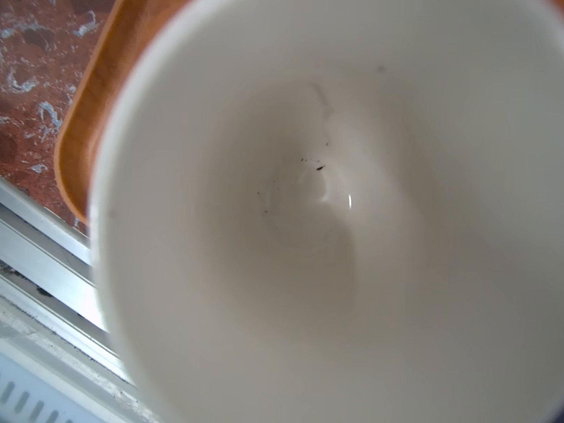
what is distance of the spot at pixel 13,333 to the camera about 15.2 cm
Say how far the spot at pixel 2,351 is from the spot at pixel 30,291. about 4.0 cm
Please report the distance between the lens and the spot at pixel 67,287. about 15.1 cm
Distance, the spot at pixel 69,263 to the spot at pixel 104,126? about 8.5 cm
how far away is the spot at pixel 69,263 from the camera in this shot about 15.1 cm
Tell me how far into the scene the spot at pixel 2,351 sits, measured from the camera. about 15.3 cm
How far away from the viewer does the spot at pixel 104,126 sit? about 13.8 cm
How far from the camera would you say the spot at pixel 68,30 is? about 13.7 cm
